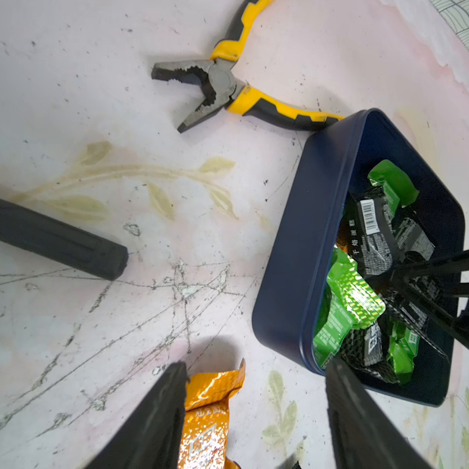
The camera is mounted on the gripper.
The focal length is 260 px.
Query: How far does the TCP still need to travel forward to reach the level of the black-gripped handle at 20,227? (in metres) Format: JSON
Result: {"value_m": 0.05}
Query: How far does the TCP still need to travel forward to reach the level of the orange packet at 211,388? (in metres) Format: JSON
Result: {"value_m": 0.04}
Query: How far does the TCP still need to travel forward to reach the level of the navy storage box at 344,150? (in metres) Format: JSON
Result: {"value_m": 0.13}
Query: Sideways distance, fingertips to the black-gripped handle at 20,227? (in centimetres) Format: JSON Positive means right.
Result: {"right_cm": -11}
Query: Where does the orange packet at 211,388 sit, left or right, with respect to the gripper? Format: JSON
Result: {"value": "left"}
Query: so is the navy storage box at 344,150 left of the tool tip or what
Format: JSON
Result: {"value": false}
